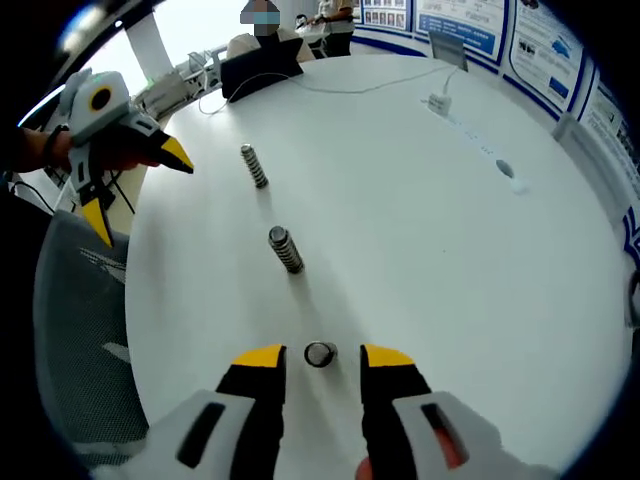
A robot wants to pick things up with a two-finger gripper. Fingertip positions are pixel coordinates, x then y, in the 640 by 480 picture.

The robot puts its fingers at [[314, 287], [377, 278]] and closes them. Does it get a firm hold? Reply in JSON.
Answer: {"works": false, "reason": "misses"}

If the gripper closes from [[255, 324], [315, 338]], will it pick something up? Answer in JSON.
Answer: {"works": false, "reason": "finger_hits_object"}

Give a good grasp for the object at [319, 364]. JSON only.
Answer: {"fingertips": [[312, 327], [335, 377]]}

